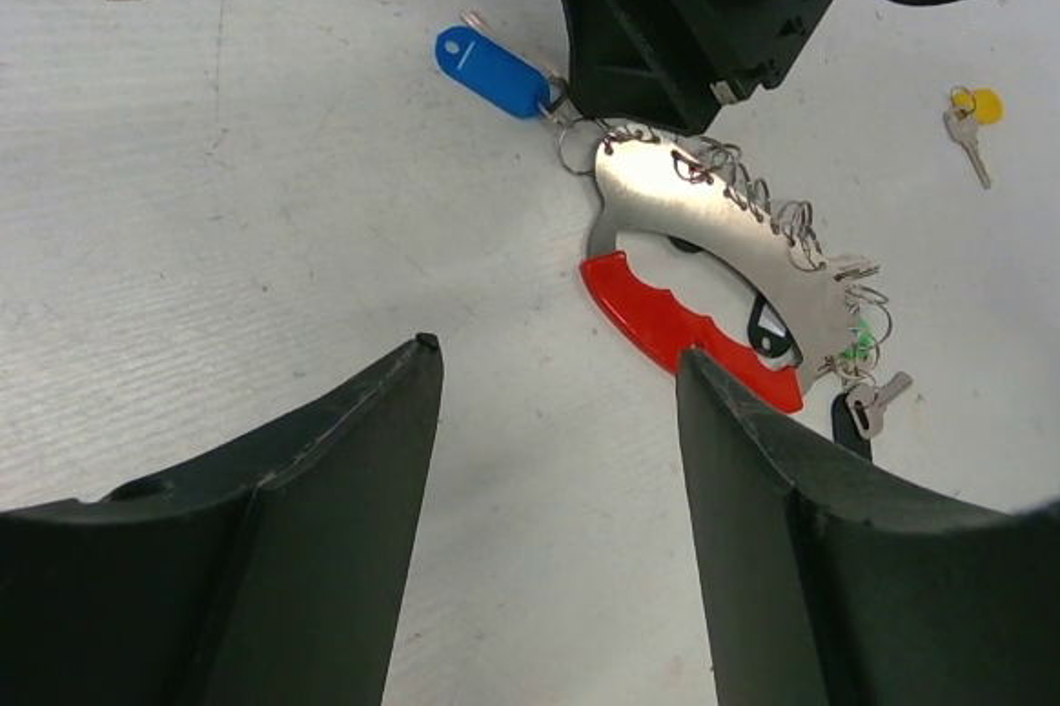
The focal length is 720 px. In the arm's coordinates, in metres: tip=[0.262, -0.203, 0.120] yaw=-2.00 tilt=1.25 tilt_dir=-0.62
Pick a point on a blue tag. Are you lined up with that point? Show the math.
Blue tag: pixel (470, 59)
Spot straight below the gripper: (411, 413)
Gap right in the picture ~ 0.008 m
Gap up in the picture ~ 0.134 m
Picture right, in the arm's axes = (cos(yaw), sin(yaw)) = (cos(-2.00), sin(-2.00)) = (-0.416, -0.909)
Picture up, in the arm's axes = (-sin(yaw), cos(yaw)) = (0.909, -0.416)
Move = gap right * picture right + gap up * picture up = 0.008 * (-0.416, -0.909) + 0.134 * (0.909, -0.416) = (0.118, -0.063) m
Goal = tip + move = (0.262, -0.203) + (0.118, -0.063) = (0.380, -0.266) m
Length of the move = sqrt(0.118**2 + (-0.063)**2) = 0.134 m
Lined up (within 0.02 m)? 0.134 >= 0.02, so no
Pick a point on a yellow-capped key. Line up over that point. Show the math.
Yellow-capped key: pixel (986, 104)
Spot straight below the gripper: (411, 413)
Gap right in the picture ~ 0.348 m
Gap up in the picture ~ 0.215 m
Picture right, in the arm's axes = (cos(yaw), sin(yaw)) = (cos(-2.00), sin(-2.00)) = (-0.416, -0.909)
Picture up, in the arm's axes = (-sin(yaw), cos(yaw)) = (0.909, -0.416)
Move = gap right * picture right + gap up * picture up = 0.348 * (-0.416, -0.909) + 0.215 * (0.909, -0.416) = (0.051, -0.406) m
Goal = tip + move = (0.262, -0.203) + (0.051, -0.406) = (0.313, -0.609) m
Length of the move = sqrt(0.051**2 + (-0.406)**2) = 0.409 m
Lined up to begin with (within 0.02 m)? 0.409 >= 0.02, so no
